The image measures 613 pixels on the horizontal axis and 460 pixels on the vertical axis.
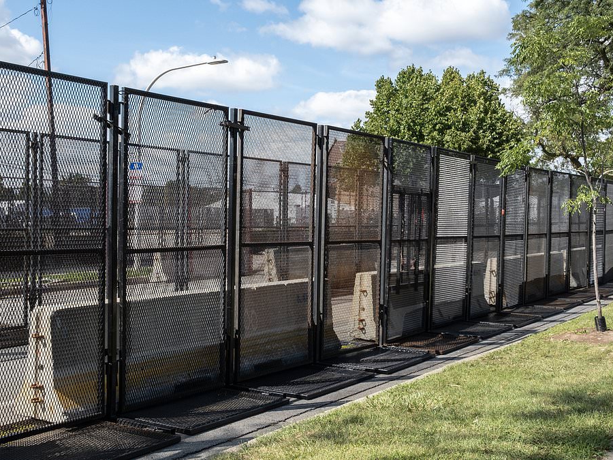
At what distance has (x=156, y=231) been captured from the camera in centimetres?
663

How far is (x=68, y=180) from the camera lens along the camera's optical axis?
596cm

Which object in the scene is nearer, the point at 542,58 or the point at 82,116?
the point at 82,116

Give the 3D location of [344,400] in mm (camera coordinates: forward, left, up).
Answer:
(7108, -378, -1700)

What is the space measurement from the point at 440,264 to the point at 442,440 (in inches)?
256

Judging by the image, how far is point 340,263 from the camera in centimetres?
918

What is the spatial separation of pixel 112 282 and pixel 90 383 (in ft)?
2.88

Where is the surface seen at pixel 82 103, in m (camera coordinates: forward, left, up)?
(6.07, 1.88, 1.07)

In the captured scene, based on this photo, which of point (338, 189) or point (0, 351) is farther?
point (338, 189)

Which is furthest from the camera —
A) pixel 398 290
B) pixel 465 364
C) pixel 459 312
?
pixel 459 312

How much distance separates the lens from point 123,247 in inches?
250

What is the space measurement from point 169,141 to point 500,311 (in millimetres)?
8931

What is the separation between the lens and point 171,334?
6814 millimetres

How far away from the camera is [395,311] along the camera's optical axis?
1041 cm

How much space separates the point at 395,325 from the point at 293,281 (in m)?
2.64

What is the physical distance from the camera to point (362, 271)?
9683mm

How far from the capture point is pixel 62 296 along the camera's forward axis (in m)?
5.97

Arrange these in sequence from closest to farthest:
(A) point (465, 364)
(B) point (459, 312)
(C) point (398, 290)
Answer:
(A) point (465, 364)
(C) point (398, 290)
(B) point (459, 312)

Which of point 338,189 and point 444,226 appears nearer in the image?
point 338,189

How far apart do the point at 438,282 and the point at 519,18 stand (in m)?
21.9

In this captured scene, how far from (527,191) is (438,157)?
4249mm

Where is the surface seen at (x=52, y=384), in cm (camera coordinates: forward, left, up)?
(590, 207, -126)

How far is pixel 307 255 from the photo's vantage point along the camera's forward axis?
28.1 ft
